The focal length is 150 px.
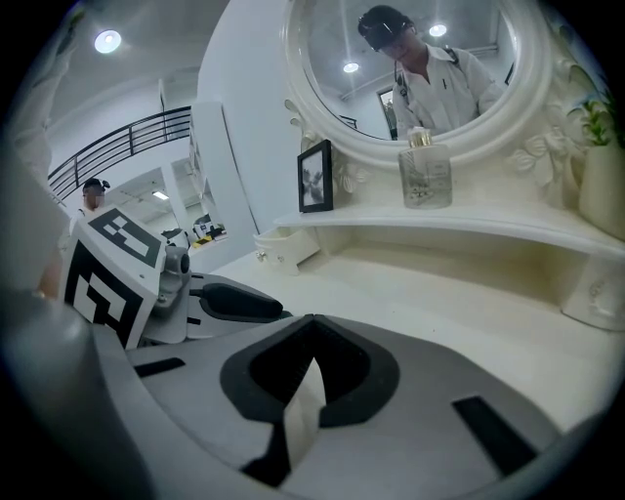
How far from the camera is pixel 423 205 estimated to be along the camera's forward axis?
0.510 feet

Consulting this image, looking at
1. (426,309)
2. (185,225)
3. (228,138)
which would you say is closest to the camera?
(426,309)

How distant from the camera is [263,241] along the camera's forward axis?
297mm

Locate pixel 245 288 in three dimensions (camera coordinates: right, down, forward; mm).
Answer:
(-83, 52, 165)

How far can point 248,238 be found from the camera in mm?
1200

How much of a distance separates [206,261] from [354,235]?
1.160m

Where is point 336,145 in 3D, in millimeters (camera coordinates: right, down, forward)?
(47, -215, 280)

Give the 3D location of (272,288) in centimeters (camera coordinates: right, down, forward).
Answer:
(-7.6, 7.9, 25.9)

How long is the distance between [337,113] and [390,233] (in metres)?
0.304

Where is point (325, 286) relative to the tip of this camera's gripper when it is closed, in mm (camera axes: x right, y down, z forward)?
(25, 12, 122)

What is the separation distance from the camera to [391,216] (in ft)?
0.556

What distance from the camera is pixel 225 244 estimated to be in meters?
1.082

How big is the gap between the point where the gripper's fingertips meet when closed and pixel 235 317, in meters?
0.063

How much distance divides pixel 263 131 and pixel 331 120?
1.503 ft

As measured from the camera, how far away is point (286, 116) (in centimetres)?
38.7

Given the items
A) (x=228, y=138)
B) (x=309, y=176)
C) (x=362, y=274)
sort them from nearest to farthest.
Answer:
(x=362, y=274) < (x=309, y=176) < (x=228, y=138)

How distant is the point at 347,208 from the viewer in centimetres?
29.2

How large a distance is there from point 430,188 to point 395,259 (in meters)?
0.136

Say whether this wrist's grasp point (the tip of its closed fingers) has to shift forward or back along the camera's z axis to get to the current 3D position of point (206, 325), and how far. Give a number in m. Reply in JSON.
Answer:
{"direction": "back", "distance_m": 0.018}

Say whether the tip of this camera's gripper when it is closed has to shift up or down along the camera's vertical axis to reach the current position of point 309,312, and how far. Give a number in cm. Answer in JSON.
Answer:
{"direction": "down", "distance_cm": 3.6}

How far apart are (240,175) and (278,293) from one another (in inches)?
45.36

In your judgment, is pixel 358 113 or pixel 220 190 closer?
pixel 358 113

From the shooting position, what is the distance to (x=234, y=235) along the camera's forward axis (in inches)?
44.23

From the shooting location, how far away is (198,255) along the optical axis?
3.181 ft

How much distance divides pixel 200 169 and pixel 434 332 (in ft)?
5.585

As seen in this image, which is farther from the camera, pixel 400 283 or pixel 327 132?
pixel 327 132

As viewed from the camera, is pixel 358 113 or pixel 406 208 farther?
pixel 358 113
